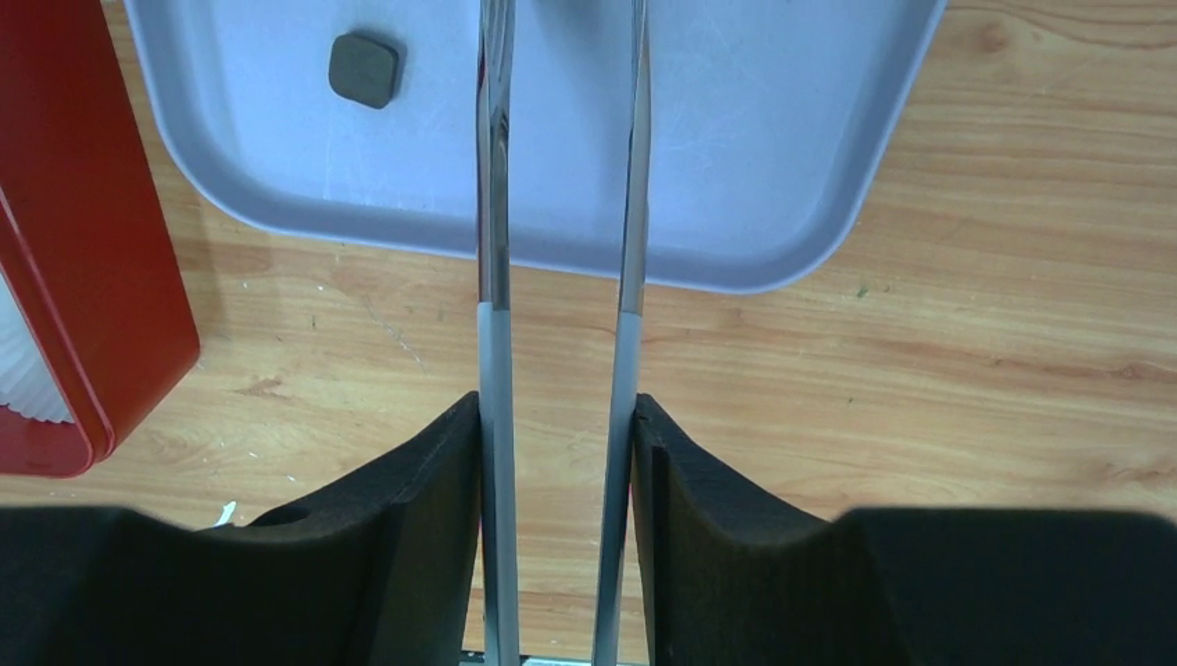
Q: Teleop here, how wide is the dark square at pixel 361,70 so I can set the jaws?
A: approximately 2.0 cm
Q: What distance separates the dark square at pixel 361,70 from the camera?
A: approximately 17.6 cm
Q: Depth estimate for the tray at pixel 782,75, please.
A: approximately 18.0 cm
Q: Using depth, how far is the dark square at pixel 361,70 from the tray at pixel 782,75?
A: approximately 12.6 cm
